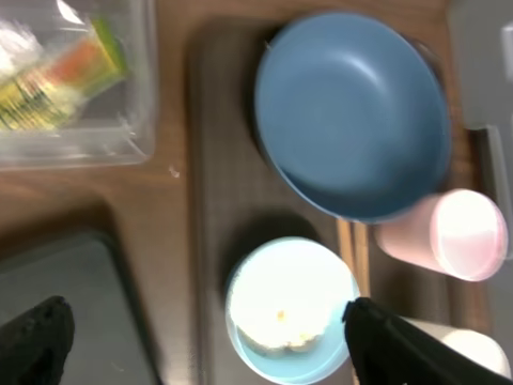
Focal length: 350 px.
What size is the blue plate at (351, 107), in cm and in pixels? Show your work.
Real span ≈ 20.0 cm
Opposite edges: (289, 27), (413, 205)
Span in pixels = √((413 - 289)² + (205 - 27)²) = 217 px
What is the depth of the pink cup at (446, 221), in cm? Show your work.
Real span ≈ 7.4 cm
Opposite edges: (432, 270), (457, 189)
Span in pixels = √((457 - 432)² + (270 - 189)²) = 85 px
Depth = focal length × real span / span in pixels = 350 × 7.4 / 85 = 30.5 cm
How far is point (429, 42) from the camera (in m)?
0.42
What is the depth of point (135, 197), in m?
0.32
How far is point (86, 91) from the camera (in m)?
0.30
